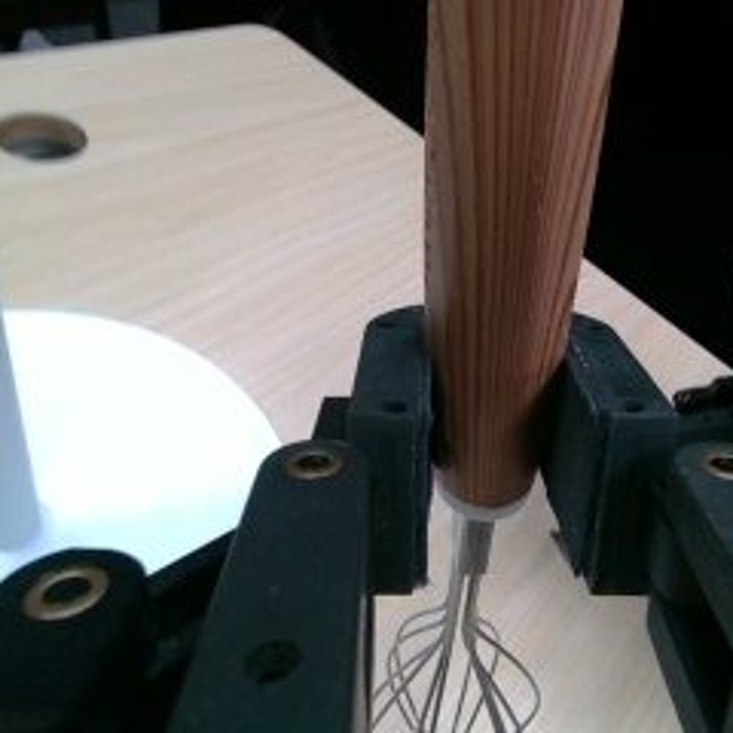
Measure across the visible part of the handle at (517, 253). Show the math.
Real size ≈ 2.0 cm
Edges: (425, 249), (580, 257)
Size in pixels = √((580 − 425)² + (257 − 249)²) = 155 px
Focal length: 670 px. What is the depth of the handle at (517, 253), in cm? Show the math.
Distance from the camera = focal length × real size / size in pixels = 670 × 2.0 / 155 = 8.6 cm
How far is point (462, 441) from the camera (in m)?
0.099
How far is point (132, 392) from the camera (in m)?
0.289
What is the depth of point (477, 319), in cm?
8.8
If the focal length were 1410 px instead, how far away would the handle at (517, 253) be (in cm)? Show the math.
Distance from the camera = focal length × real size / size in pixels = 1410 × 2.0 / 155 = 18.2 cm
